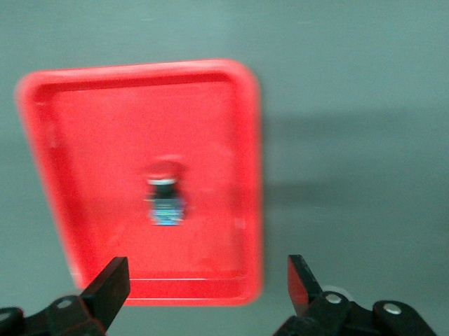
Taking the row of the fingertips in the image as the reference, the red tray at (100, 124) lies above it.
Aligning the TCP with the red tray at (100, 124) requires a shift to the left.
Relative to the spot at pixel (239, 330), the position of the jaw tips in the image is higher.
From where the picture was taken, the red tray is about 33.5 cm away.
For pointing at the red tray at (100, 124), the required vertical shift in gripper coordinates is up.
